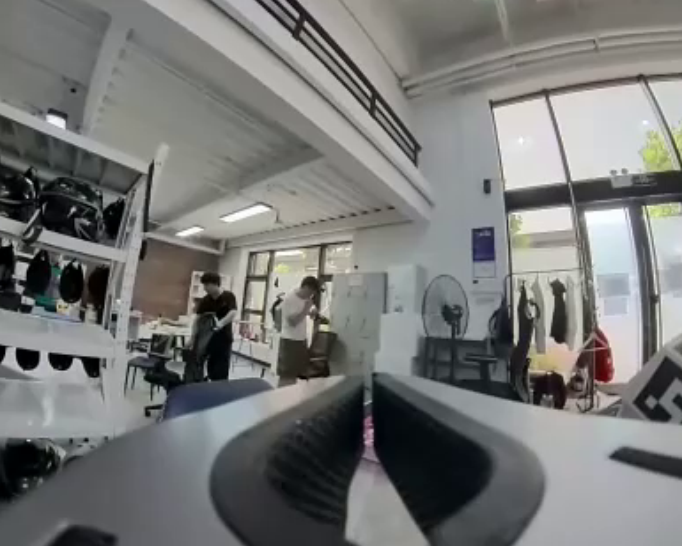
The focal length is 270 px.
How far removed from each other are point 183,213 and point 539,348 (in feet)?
19.050

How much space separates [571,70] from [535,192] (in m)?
2.164

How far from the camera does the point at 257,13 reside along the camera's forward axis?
1.242 meters

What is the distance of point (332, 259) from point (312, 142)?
312.7 cm

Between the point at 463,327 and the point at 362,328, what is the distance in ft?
4.442

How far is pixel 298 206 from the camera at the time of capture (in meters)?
4.297

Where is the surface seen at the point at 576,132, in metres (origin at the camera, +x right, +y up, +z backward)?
(3.427, 2.011, -2.721)

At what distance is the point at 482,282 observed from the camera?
10.496ft

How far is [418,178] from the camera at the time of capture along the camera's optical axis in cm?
329.6

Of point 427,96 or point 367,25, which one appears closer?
point 367,25

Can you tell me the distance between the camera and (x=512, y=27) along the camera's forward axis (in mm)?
2785

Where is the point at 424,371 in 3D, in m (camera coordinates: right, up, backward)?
(1.058, -1.299, -3.308)

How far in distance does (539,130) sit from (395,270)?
309.5 cm

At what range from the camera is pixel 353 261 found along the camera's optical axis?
4425mm

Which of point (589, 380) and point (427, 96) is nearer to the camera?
point (589, 380)

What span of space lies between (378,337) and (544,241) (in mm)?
2580

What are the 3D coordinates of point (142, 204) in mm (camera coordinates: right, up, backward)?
(-936, 297, -1093)

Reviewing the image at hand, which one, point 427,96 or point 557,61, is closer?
point 557,61

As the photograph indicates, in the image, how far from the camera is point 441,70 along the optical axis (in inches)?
132.01

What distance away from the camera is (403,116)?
3.908 metres

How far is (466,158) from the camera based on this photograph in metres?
3.541
